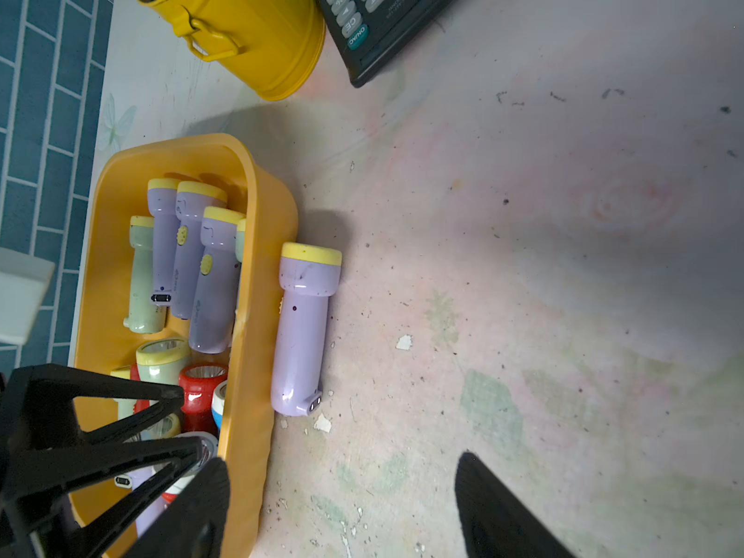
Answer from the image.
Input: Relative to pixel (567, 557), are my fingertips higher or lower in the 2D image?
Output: higher
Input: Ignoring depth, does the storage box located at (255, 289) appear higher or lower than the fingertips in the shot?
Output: higher
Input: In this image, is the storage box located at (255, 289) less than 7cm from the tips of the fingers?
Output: no
